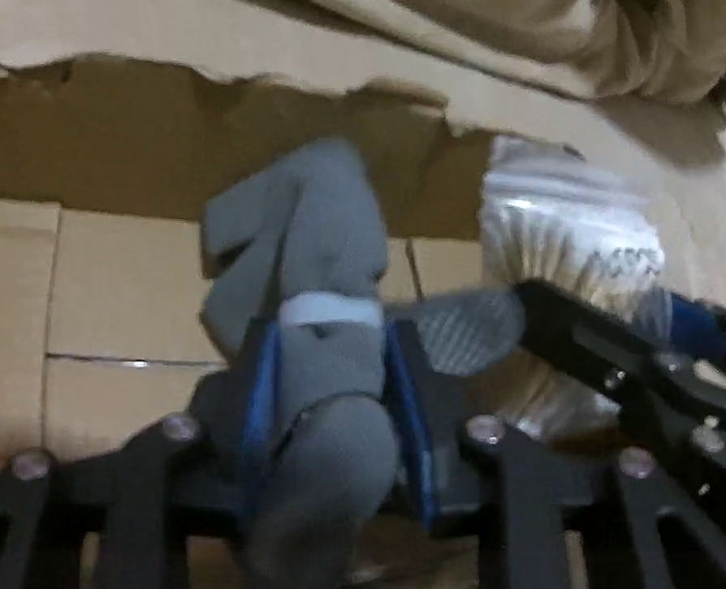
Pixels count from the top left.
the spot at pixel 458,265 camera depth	21.5cm
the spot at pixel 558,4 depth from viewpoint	27.9cm
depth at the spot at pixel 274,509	9.0cm
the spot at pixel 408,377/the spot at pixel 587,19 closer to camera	The spot at pixel 408,377
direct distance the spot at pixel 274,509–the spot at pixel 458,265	14.9cm
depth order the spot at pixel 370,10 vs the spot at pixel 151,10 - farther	The spot at pixel 370,10
